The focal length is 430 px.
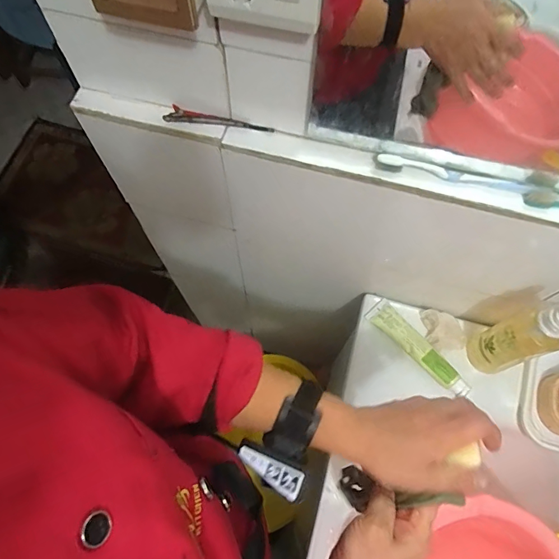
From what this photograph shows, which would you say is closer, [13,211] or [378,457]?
[378,457]

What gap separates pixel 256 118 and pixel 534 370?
0.572 metres

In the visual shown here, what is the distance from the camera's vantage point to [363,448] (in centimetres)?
36.6

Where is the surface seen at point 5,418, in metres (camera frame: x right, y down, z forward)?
(-0.134, 0.068, 0.211)

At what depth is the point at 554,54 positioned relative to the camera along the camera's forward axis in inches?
37.20

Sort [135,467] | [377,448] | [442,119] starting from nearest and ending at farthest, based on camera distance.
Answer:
[135,467] < [377,448] < [442,119]

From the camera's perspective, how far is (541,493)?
25.71 inches

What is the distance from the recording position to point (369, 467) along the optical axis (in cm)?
36.5

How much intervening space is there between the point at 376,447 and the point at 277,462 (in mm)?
89

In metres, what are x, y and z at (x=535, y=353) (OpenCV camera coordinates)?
(0.332, 0.096, 0.558)

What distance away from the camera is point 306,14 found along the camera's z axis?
31.6 cm

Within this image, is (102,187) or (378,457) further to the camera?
(102,187)

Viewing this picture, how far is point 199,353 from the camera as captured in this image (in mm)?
376

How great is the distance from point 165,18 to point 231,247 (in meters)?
0.481

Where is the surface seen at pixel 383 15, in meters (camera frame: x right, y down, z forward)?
(0.140, -0.354, 0.578)

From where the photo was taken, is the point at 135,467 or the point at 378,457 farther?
the point at 378,457

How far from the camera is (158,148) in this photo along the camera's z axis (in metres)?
0.557

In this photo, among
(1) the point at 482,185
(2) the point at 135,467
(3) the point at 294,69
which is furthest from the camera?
(1) the point at 482,185

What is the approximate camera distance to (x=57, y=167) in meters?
1.696

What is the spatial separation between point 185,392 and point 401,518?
21.3cm

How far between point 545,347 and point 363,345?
0.829ft

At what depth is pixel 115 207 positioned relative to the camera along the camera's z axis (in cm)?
176.3

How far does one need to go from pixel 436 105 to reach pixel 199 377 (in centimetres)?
68.8
